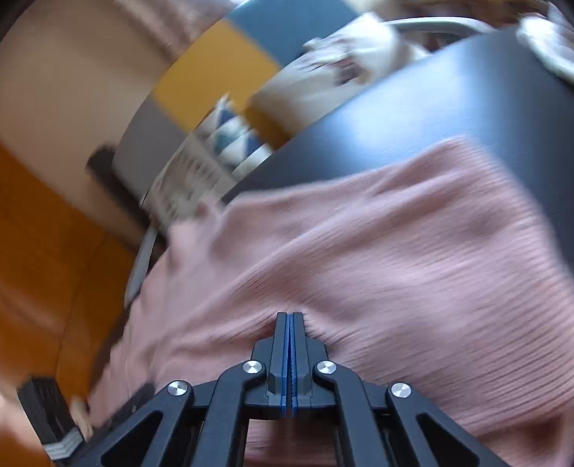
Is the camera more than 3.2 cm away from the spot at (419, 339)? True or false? True
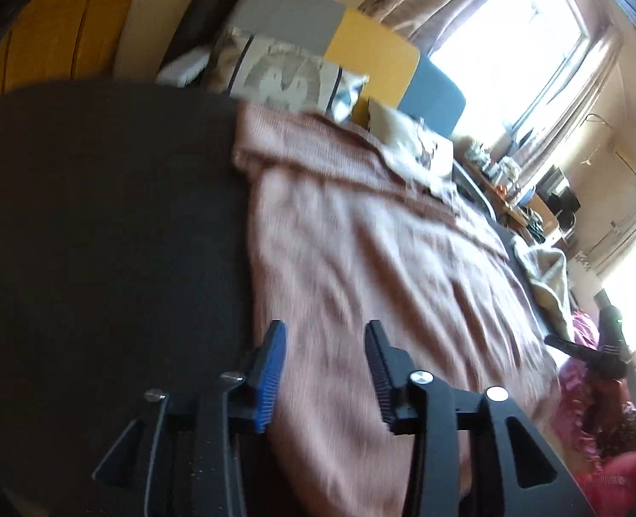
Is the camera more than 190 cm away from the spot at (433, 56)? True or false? False
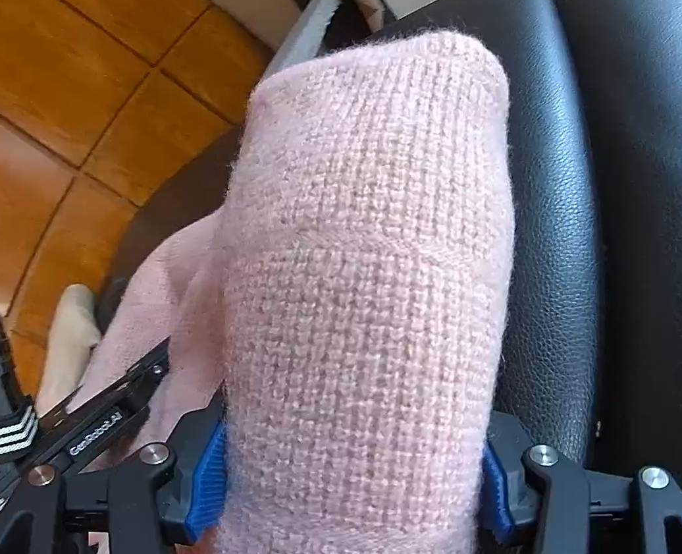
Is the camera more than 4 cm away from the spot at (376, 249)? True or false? True
